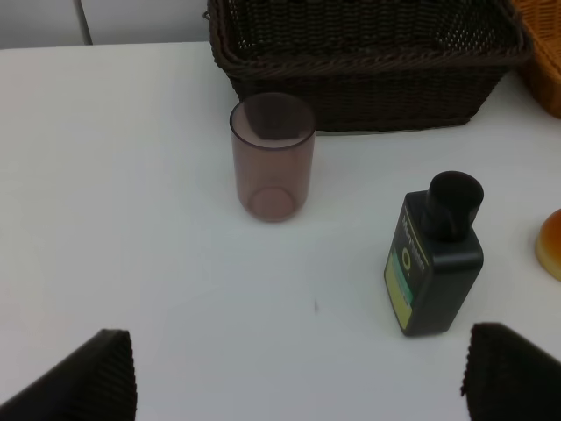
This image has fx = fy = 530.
Q: How far away from the viewer does the spot at pixel [472, 246] sit? No need to be exact.
A: 33 cm
Q: Is the spot at pixel [141, 17] nearer to the camera than the spot at pixel [545, 240], or the other way round?
A: the spot at pixel [545, 240]
Q: From the viewpoint of this shot, is the spot at pixel [69, 77] under 30 cm away? Answer yes or no.
A: no
Q: Need depth of the spot at pixel [540, 353] from the camera. No need to be exact.
A: 10 cm
Q: Looking at this photo, what's the depth of the spot at pixel [384, 151]? No need to be exact.
A: 54 cm
Q: What depth does the camera see the spot at pixel [430, 87] at? No need to be exact.
A: 50 cm
